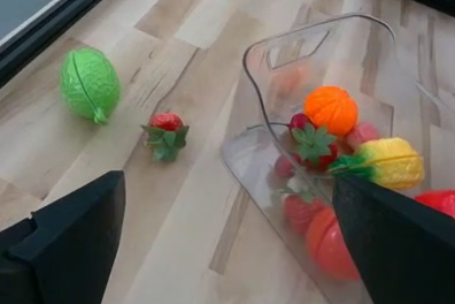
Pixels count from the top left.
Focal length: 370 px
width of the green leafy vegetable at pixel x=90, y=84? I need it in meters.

approximately 0.048 meters

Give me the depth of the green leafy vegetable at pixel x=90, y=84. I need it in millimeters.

approximately 301 millimeters

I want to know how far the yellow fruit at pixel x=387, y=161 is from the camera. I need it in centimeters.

approximately 31.3 centimeters

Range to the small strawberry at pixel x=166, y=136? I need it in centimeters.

approximately 30.6 centimeters

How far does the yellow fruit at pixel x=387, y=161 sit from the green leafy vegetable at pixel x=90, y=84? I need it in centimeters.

approximately 25.6 centimeters

